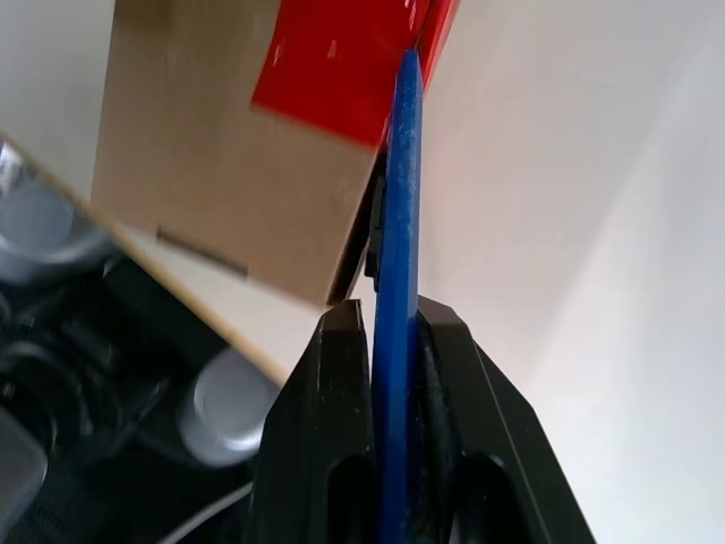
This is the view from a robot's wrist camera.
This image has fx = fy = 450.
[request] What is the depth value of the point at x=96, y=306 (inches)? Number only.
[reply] 14.3
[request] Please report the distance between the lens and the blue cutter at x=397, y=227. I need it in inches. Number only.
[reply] 3.3
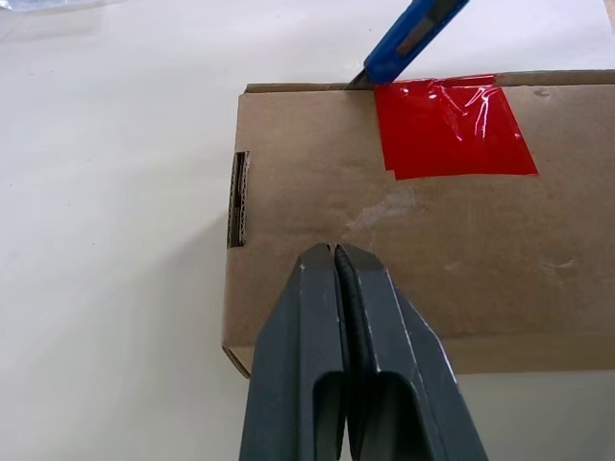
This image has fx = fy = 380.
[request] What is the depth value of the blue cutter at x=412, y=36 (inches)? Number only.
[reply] 4.5
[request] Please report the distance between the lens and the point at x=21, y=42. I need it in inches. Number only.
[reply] 8.8
